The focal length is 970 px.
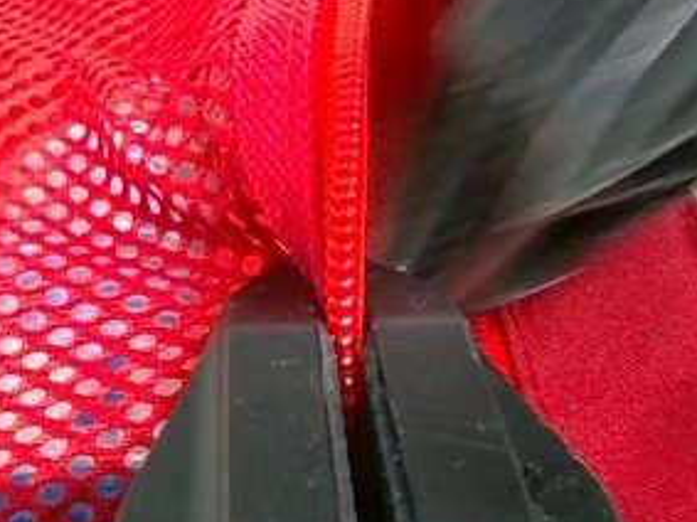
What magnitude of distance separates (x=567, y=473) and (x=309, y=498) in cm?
1.7

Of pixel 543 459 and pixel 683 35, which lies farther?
pixel 683 35

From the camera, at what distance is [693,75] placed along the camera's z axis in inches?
3.85

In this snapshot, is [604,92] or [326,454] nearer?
[326,454]

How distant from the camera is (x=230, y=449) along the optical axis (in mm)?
65

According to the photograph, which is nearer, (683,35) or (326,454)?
(326,454)

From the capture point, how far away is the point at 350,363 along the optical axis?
0.074 m

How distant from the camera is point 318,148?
0.086m

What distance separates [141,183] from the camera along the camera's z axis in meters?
0.119

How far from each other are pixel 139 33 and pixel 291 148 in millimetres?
58

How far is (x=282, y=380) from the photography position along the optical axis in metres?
0.070

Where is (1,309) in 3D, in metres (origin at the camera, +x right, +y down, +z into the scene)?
(-0.040, 0.006, 0.108)

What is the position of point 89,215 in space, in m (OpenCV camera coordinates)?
(-0.032, -0.006, 0.117)

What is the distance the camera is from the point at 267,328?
0.075 m

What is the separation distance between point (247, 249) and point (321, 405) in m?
0.048

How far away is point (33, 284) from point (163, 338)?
1.7cm

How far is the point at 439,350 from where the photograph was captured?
0.238 ft

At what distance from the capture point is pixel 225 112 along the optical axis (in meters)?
0.119

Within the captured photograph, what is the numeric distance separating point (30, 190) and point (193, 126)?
22 mm

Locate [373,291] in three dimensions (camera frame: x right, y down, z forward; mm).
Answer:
(2, 2, 79)

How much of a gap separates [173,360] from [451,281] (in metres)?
0.032
